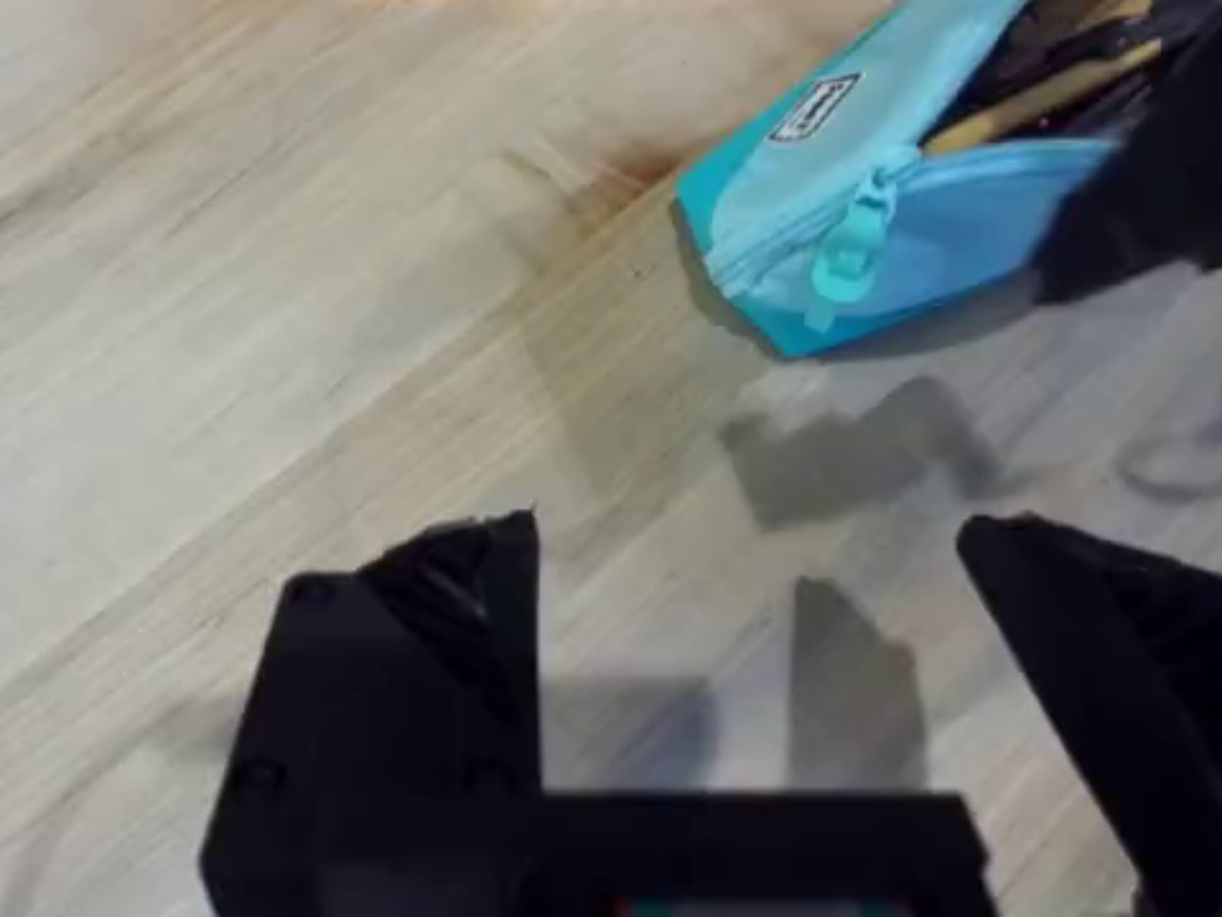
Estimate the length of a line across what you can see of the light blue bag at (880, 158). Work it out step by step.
Actual span ≈ 9.1 cm
Endpoints: (813, 72), (979, 285)
Apparent span = √((979 − 813)² + (285 − 72)²) = 270 px
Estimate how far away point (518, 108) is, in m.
0.345
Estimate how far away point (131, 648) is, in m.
0.283
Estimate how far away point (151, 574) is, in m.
0.289
